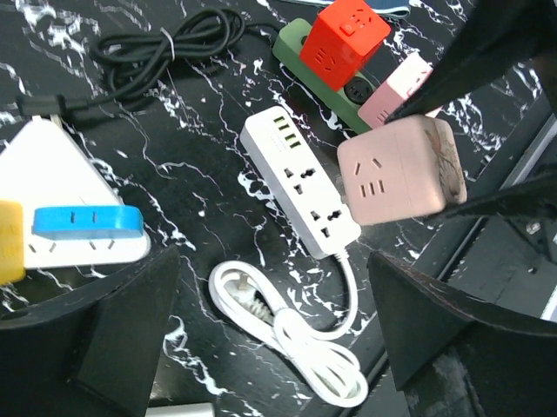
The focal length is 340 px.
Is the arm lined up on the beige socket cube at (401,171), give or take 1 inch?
No.
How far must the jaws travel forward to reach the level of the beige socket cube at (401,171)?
Approximately 59 millimeters.
